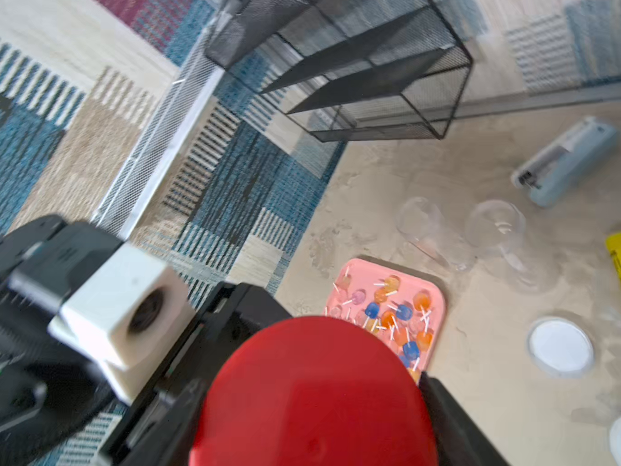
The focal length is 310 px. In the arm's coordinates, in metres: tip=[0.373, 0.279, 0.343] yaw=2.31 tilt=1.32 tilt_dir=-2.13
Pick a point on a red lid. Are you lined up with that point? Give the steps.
Red lid: pixel (314, 427)
Spot straight below the gripper: (315, 401)
Error right in the picture: about 0.012 m
Error up in the picture: about -0.011 m
Picture right, in the arm's axes = (cos(yaw), sin(yaw)) = (cos(2.31), sin(2.31)) = (-0.674, 0.739)
Picture up, in the arm's axes = (-sin(yaw), cos(yaw)) = (-0.739, -0.674)
Move = error right * picture right + error up * picture up = 0.012 * (-0.674, 0.739) + (-0.011) * (-0.739, -0.674) = (0.000, 0.016) m
Goal = tip + move = (0.373, 0.279) + (0.000, 0.016) = (0.373, 0.295) m
Distance to move = sqrt(0.000^2 + 0.016^2) = 0.016 m
Lined up (within 0.02 m)? 0.016 < 0.02, so yes
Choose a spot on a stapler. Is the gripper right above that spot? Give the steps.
Stapler: pixel (584, 144)
Spot straight below the gripper: (315, 401)
Error right in the picture: about 0.146 m
Error up in the picture: about 0.278 m
Picture right, in the arm's axes = (cos(yaw), sin(yaw)) = (cos(2.31), sin(2.31)) = (-0.674, 0.739)
Picture up, in the arm's axes = (-sin(yaw), cos(yaw)) = (-0.739, -0.674)
Move = error right * picture right + error up * picture up = 0.146 * (-0.674, 0.739) + 0.278 * (-0.739, -0.674) = (-0.304, -0.079) m
Goal = tip + move = (0.373, 0.279) + (-0.304, -0.079) = (0.069, 0.200) m
Distance to move = sqrt((-0.304)^2 + (-0.079)^2) = 0.314 m
Lined up (within 0.02 m)? 0.314 >= 0.02, so no
